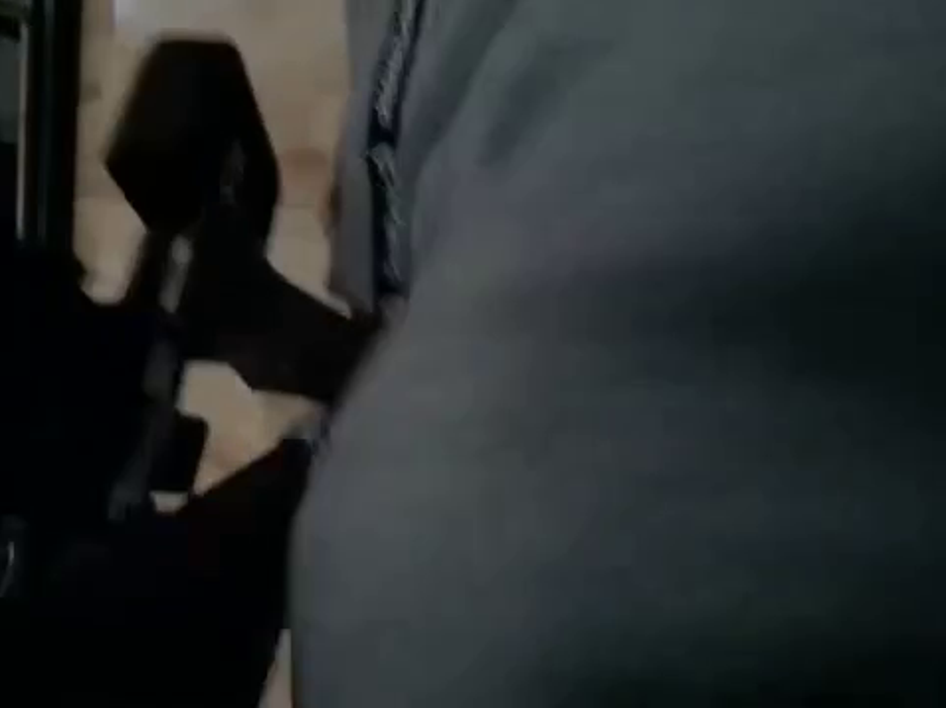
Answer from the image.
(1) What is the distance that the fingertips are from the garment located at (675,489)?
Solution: 0.063 m
